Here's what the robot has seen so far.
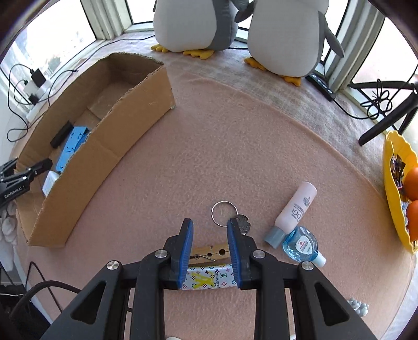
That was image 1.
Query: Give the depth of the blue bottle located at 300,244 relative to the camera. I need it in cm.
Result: about 12.1cm
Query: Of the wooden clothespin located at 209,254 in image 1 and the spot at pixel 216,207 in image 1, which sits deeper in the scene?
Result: the spot at pixel 216,207 in image 1
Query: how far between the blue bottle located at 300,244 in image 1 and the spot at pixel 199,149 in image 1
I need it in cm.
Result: about 13.9cm
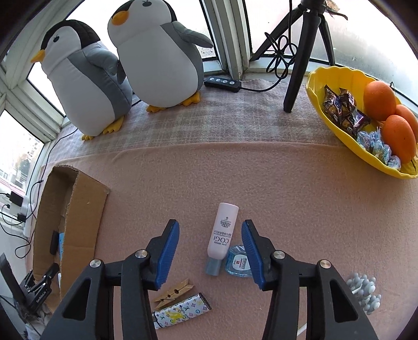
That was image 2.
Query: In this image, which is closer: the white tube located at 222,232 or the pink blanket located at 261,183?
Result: the white tube
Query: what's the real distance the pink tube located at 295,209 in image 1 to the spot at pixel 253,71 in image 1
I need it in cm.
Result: about 22.6cm
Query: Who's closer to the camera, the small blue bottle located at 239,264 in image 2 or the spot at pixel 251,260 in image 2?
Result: the spot at pixel 251,260 in image 2
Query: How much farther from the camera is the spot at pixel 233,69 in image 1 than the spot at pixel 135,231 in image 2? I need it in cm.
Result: 3.4cm
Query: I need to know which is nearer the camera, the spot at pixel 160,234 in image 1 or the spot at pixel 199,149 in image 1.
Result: the spot at pixel 160,234 in image 1
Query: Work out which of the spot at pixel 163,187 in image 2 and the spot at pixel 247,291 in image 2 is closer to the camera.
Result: the spot at pixel 247,291 in image 2
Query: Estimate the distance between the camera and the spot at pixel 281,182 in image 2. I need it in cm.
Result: about 16.6cm
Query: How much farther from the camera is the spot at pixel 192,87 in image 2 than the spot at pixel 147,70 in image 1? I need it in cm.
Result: 6.5cm
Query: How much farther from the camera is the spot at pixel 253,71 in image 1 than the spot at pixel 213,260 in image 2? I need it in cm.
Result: 7.6cm
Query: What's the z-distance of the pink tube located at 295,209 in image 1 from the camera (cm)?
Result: about 13.0cm
